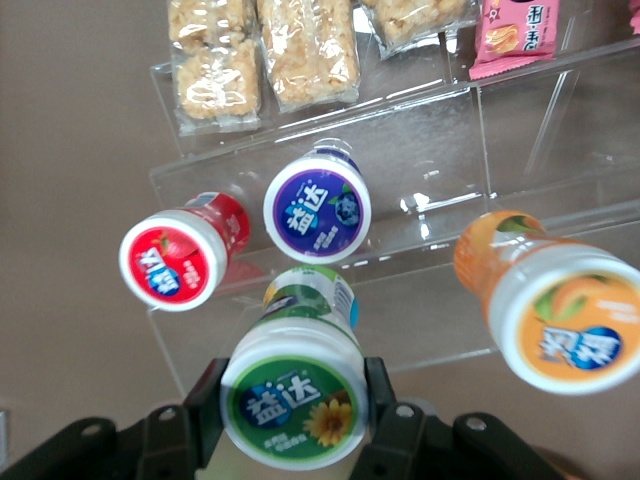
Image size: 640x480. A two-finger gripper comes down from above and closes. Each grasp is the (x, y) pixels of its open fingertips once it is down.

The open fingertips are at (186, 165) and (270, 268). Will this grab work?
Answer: No

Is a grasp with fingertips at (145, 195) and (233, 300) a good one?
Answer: Yes

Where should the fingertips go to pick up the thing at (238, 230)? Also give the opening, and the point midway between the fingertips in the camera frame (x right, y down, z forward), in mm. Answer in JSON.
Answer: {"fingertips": [[148, 198], [232, 296]], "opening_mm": 78, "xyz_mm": [-82, 5, 236]}

